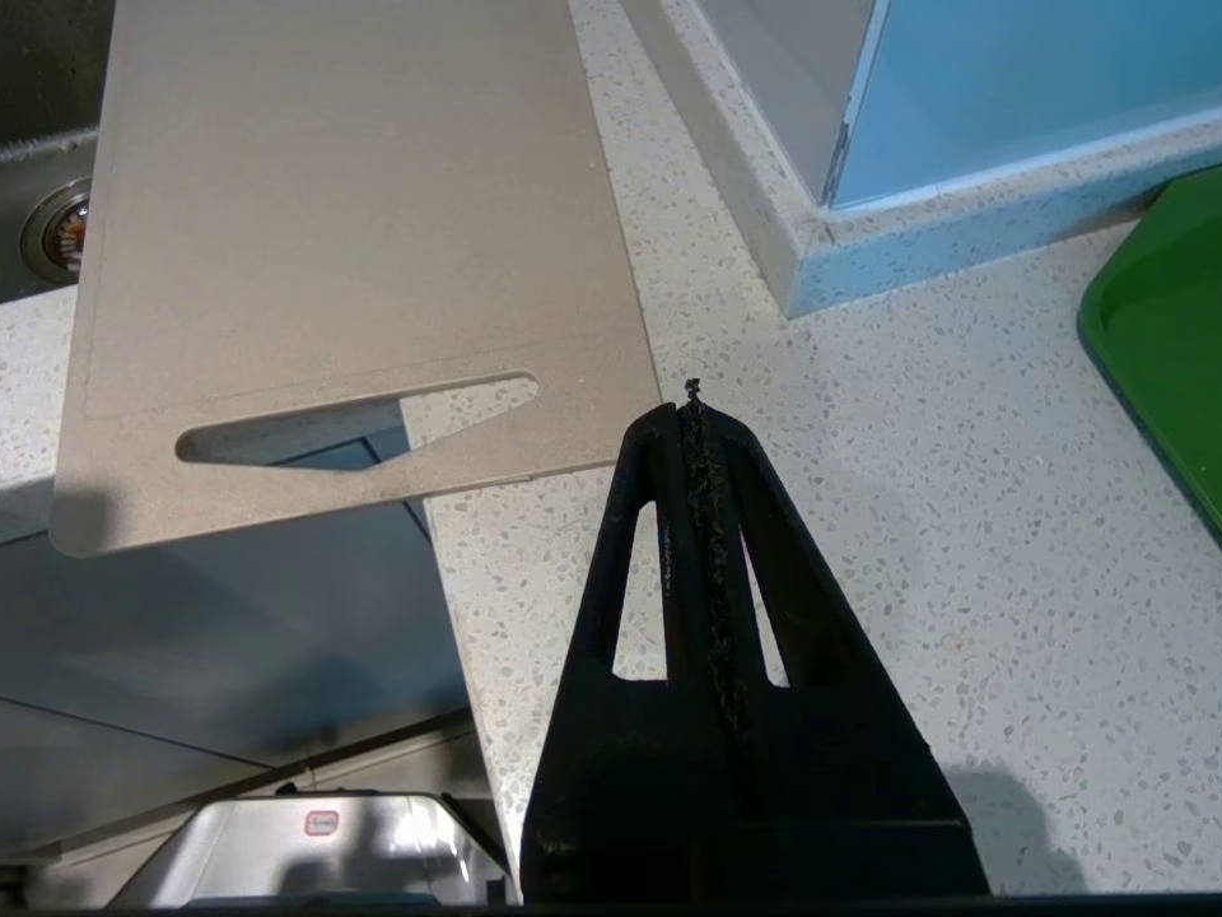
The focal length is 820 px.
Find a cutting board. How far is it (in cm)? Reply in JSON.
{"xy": [354, 240], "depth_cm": 37.5}
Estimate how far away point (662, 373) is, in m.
0.34
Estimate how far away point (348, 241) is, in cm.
37.4
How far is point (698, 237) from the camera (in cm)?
36.8
